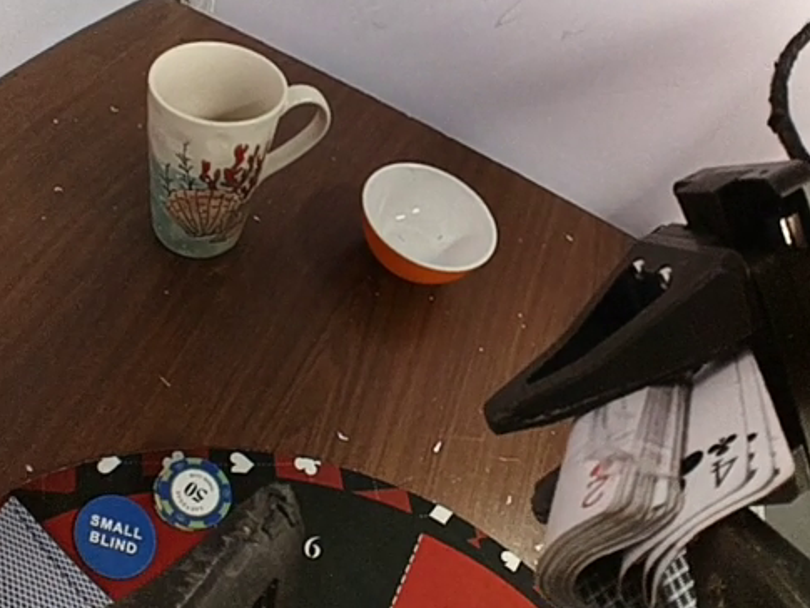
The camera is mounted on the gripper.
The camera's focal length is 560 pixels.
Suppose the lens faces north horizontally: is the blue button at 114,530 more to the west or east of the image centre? west
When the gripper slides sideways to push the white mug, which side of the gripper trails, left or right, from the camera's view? right
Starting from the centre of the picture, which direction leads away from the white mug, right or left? right
